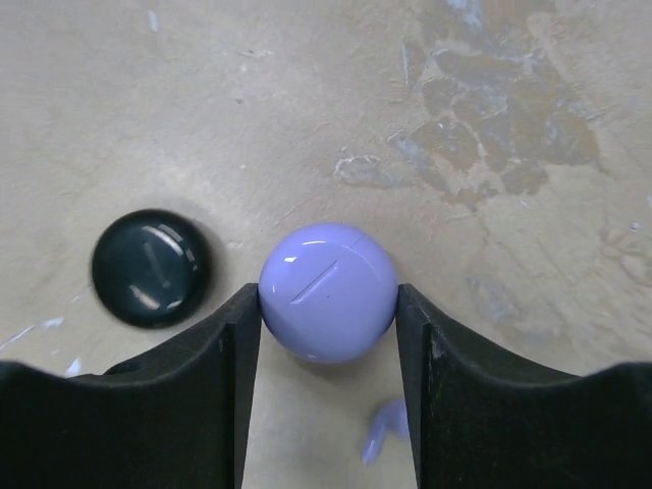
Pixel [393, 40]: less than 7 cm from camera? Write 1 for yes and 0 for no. 0
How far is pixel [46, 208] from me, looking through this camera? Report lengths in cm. Approx. 17.5 cm
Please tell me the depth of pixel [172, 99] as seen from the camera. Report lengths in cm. Approx. 17.6 cm
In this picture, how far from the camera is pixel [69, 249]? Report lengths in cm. Approx. 17.4 cm
